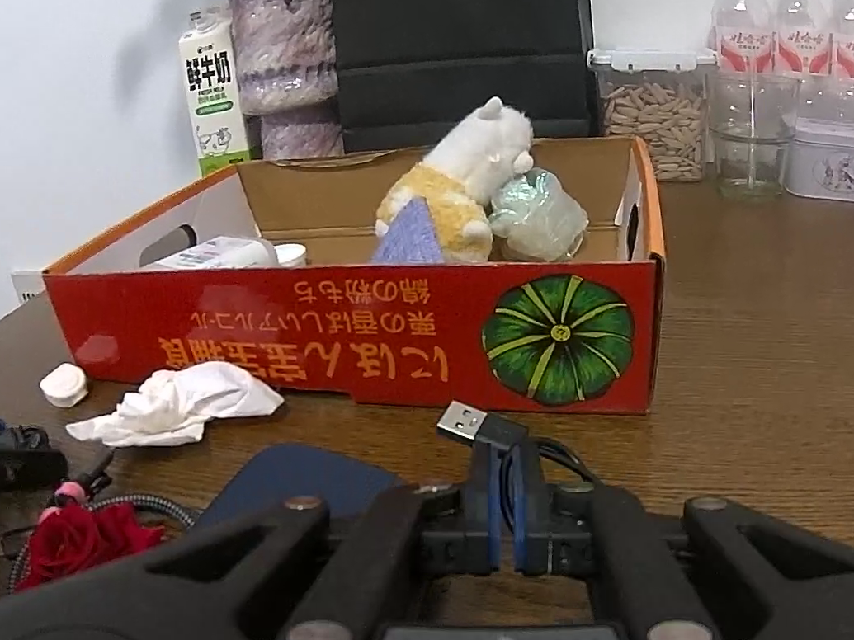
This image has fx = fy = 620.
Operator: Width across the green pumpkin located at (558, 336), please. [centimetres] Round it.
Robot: Around 6 centimetres, I'd say.
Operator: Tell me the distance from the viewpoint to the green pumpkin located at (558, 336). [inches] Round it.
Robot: I'd estimate 9 inches.
